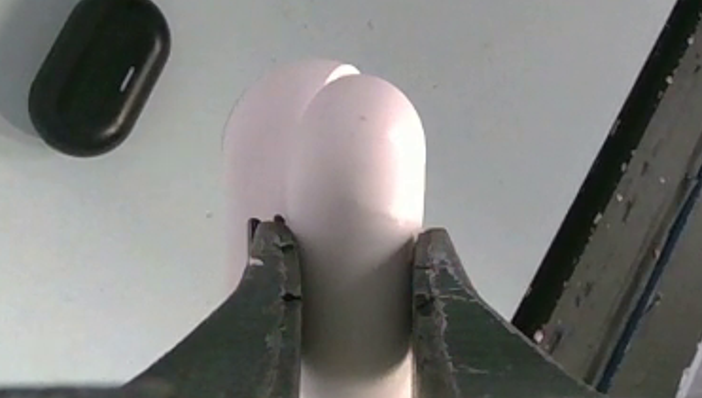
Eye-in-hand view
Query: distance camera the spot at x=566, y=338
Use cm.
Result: 45 centimeters.
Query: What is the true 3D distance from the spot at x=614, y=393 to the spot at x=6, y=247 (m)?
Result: 0.33 meters.
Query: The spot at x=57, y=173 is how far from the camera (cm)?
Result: 32 centimeters.
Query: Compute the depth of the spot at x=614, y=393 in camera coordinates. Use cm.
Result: 47 centimeters.
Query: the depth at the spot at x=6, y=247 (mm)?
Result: 311 millimeters.
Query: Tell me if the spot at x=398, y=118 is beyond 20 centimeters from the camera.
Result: No.
